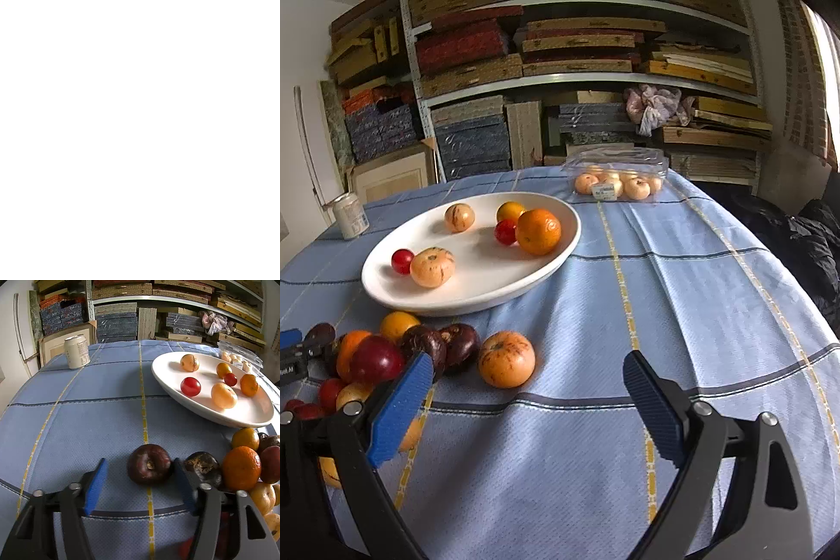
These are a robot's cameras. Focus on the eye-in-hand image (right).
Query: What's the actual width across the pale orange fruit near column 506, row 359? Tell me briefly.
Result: roughly 3.7 cm
